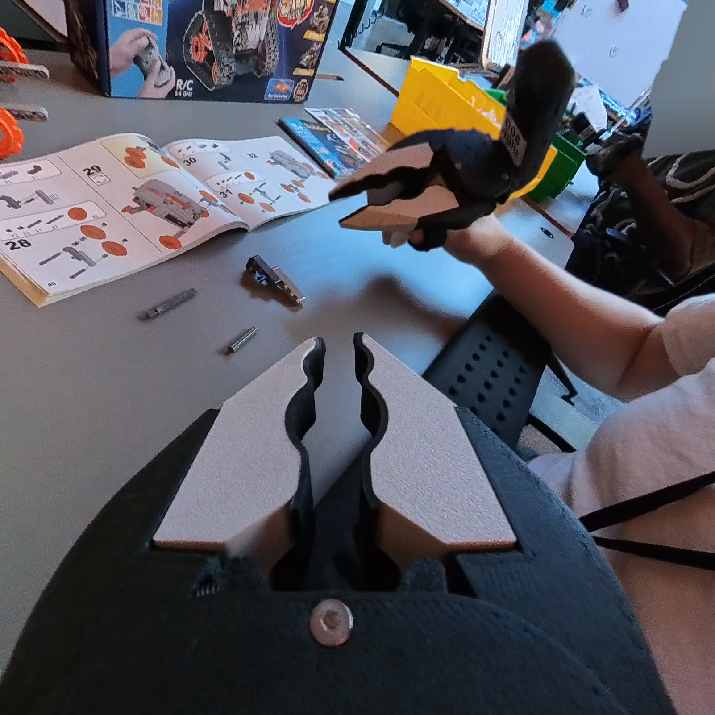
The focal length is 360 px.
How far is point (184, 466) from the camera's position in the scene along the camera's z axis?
0.251 ft

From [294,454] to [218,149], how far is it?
1.372 feet

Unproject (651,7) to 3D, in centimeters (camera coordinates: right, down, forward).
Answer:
(214.1, -255.1, 285.1)

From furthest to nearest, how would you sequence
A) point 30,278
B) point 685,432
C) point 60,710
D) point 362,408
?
point 685,432 > point 30,278 > point 362,408 > point 60,710

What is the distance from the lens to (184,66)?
15.80 inches

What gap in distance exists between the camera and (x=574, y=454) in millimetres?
324

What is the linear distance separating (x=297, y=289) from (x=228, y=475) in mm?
253

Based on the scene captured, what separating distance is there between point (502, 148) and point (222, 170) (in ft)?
0.880

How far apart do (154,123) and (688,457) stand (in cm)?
53.5

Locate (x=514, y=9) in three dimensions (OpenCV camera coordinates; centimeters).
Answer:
(52.3, -116.8, 129.0)

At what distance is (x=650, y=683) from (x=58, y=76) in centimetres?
54.6

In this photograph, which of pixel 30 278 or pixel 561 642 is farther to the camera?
pixel 30 278

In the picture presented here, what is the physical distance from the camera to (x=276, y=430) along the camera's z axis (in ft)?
0.285

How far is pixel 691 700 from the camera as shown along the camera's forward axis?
0.502 feet

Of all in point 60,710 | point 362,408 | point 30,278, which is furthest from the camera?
point 30,278

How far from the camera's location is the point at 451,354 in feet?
1.117

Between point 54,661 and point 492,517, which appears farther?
point 492,517

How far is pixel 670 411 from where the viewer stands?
0.260m

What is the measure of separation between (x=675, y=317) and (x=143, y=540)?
47.7 centimetres

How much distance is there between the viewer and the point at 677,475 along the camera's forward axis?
22.0 centimetres

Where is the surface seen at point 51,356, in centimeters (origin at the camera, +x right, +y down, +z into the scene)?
(-17.5, 0.0, 19.8)

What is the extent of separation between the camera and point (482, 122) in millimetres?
639

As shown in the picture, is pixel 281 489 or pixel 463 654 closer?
pixel 463 654
